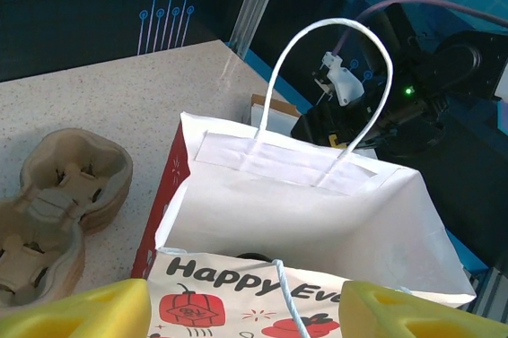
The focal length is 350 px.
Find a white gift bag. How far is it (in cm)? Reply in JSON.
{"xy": [244, 188], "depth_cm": 31.6}
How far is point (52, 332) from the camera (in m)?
0.072
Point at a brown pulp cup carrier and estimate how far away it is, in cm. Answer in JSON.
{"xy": [19, 248], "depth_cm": 34.8}
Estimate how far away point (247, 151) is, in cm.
27.5
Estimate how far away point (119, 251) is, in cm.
43.6
